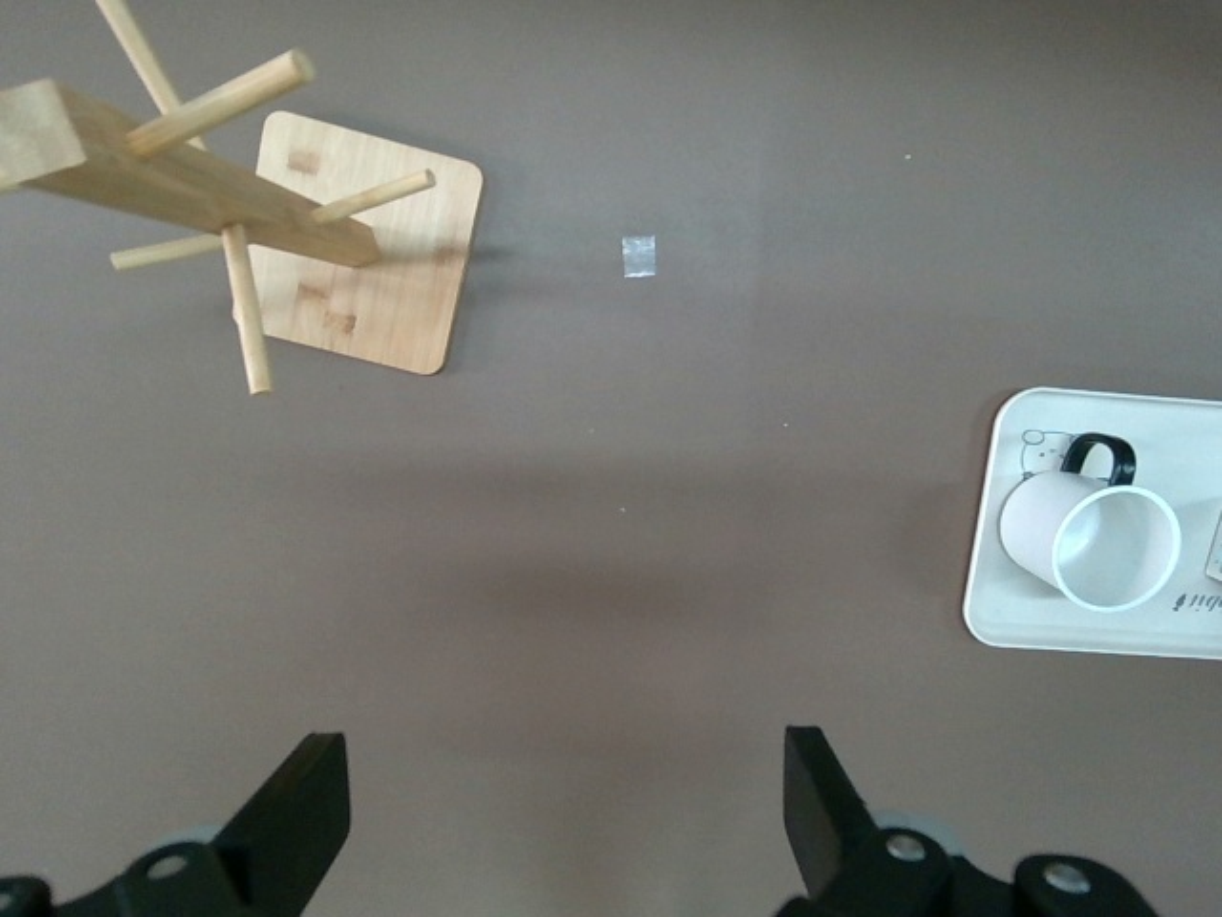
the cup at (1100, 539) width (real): 0.094m.
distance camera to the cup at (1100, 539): 0.613m.
